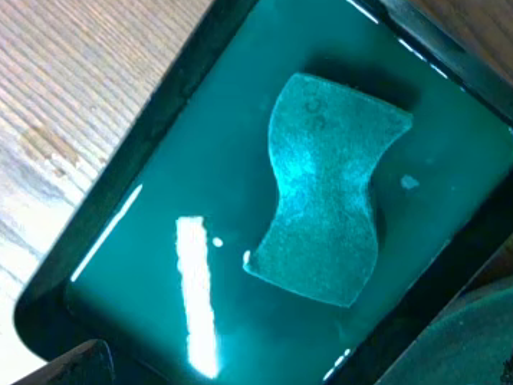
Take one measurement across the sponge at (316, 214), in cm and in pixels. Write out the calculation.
True span ~ 12.3 cm
Edge pixels: (296, 294), (349, 89)
Span in pixels = sqrt((349 - 296)**2 + (294 - 89)**2) = 212 px
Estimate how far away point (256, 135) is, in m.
0.27
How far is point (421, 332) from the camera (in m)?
0.26
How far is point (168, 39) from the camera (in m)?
0.26
